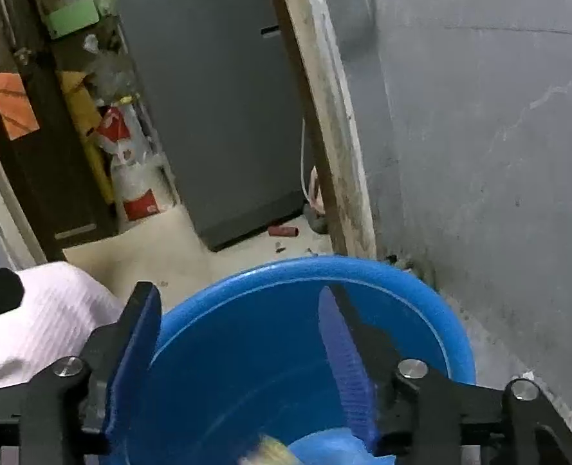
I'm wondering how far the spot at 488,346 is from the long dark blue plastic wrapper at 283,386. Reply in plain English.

I don't see any long dark blue plastic wrapper in this image.

Tell me how far into the scene the spot at 427,49 sits, measured from the camera. Reply in plain English.

Roughly 23.3 in.

Estimate the distance between the camera and the spot at 154,265. Reply in plain English.

Somewhere near 50.1 in.

From the camera's point of view, is the grey wall at 560,82 or the spot at 52,192 farther away? Reply in plain English.

It would be the spot at 52,192.

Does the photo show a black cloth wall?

No.

